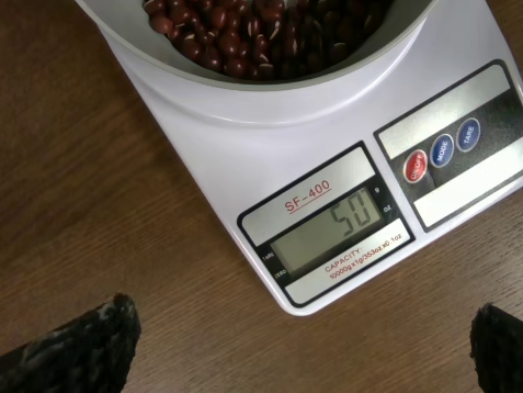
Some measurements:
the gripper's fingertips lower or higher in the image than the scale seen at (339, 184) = lower
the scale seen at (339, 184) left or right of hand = right
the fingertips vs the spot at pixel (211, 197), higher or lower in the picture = lower
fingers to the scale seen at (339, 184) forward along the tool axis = 0.08 metres
